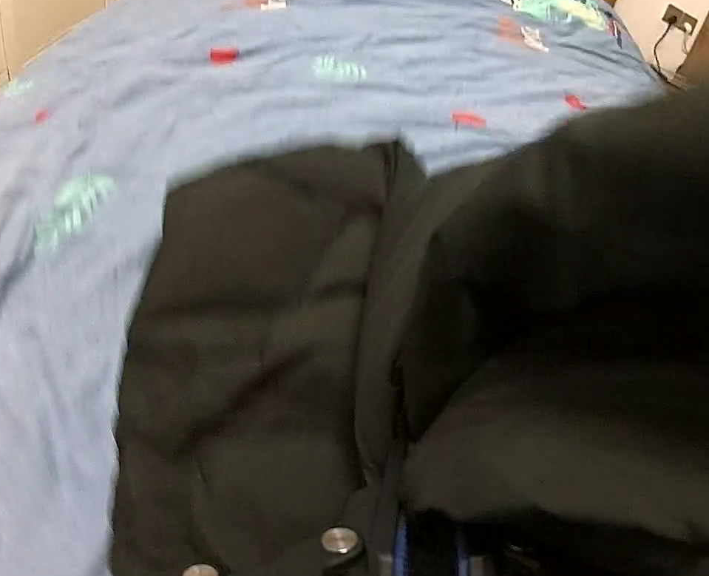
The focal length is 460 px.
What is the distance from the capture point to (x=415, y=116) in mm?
483

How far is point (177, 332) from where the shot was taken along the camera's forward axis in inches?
7.27

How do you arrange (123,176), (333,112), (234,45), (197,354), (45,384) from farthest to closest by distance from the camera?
(234,45) > (333,112) > (123,176) > (45,384) > (197,354)

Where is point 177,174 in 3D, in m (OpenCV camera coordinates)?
(-0.155, -0.099, 0.366)

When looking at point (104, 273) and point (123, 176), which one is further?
point (123, 176)

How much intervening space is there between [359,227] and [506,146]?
32.7cm

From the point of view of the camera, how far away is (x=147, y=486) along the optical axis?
0.152 meters

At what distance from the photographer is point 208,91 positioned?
0.479m

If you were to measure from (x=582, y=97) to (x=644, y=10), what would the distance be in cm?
121.8

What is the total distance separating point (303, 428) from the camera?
162mm

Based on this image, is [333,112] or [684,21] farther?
[684,21]

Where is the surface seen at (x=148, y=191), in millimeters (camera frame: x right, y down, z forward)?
(-175, -83, 349)

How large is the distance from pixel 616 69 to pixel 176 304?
3.552 ft

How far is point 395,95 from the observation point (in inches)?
20.42

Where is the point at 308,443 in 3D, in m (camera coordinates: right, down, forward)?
(-0.018, 0.056, 0.159)

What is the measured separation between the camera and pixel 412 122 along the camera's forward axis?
47.5 centimetres

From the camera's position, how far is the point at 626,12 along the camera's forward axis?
4.189 feet

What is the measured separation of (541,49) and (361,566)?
0.981m

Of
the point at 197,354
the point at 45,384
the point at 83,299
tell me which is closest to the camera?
the point at 197,354

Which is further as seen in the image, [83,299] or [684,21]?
[684,21]

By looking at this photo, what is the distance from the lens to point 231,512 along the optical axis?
14.4 cm

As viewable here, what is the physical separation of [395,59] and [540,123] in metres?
0.233

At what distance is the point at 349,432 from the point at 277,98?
1.371ft
